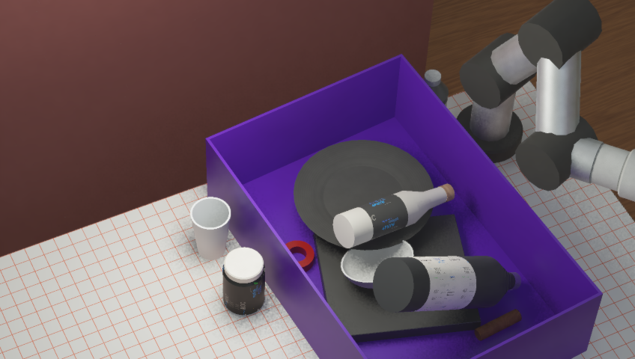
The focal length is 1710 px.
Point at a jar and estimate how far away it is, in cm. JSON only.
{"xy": [243, 281], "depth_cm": 283.6}
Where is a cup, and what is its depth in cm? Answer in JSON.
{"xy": [210, 226], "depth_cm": 298.9}
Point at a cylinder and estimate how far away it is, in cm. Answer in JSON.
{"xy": [497, 324], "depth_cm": 289.1}
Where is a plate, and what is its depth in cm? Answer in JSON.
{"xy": [357, 185], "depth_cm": 302.3}
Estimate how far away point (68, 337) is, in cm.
287.7
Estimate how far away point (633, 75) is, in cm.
419.3
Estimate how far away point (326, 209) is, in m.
2.99
